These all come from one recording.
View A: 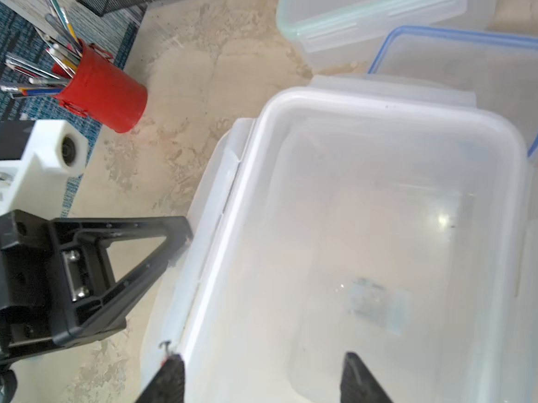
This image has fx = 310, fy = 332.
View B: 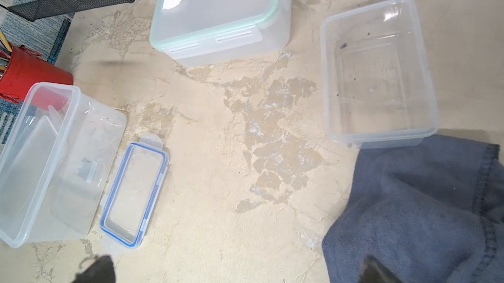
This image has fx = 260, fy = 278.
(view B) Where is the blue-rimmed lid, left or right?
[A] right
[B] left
[B]
